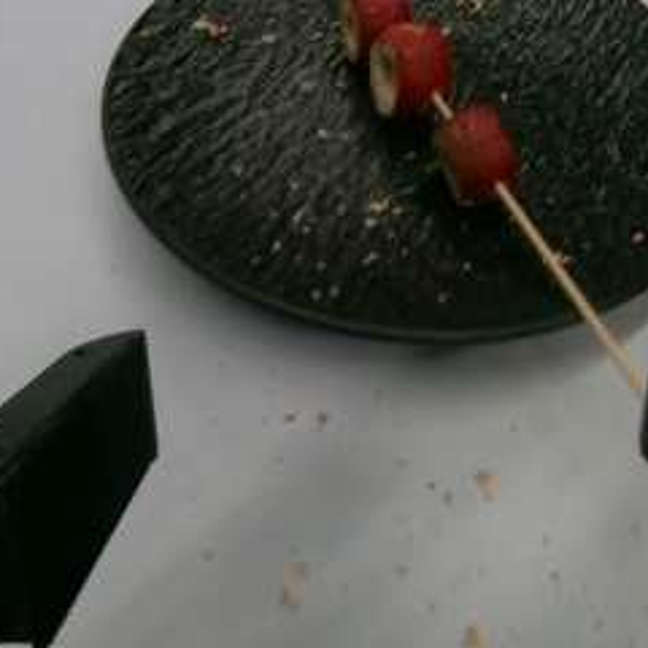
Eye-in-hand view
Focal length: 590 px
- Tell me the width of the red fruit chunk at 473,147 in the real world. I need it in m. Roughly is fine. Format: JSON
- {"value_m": 0.02}
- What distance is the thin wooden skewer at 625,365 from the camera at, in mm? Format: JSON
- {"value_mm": 158}
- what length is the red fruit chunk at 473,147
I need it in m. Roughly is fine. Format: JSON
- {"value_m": 0.03}
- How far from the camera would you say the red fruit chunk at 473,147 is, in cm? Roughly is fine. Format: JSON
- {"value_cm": 17}
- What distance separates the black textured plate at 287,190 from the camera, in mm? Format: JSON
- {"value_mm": 186}
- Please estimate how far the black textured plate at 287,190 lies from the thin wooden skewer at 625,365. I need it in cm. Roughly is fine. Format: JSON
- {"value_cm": 11}
